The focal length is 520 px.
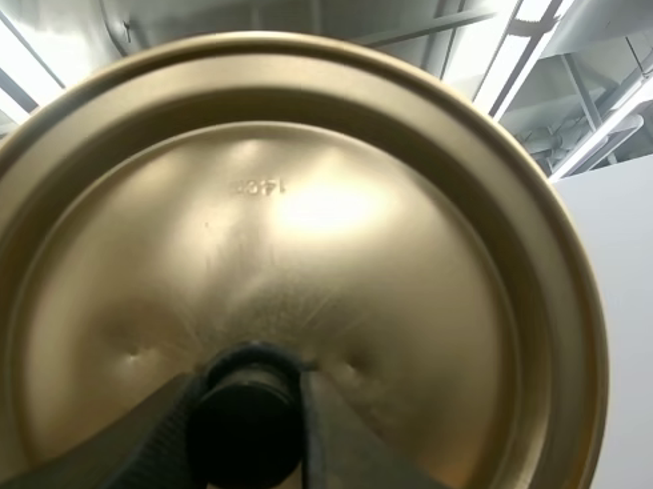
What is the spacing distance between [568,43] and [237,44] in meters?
3.117

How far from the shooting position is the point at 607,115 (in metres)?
4.175

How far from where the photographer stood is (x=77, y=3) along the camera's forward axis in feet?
5.889

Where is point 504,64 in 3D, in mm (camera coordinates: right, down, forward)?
(850, -860, 2528)

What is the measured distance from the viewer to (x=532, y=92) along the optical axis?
4.082 meters

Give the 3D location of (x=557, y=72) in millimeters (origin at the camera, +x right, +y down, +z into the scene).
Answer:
(1737, -1293, 3978)

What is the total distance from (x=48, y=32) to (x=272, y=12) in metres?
0.819

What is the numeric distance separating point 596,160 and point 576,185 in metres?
4.882

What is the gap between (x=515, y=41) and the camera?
2.358 metres

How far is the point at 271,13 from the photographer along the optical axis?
1.995 meters

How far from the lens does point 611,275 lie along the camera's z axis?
17.99 inches

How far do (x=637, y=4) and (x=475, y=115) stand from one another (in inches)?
124.87

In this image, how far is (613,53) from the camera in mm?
3888

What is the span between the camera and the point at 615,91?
4.164m

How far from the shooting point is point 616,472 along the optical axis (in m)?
0.391

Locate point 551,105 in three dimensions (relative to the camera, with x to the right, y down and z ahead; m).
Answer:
(1.820, -1.124, 4.285)
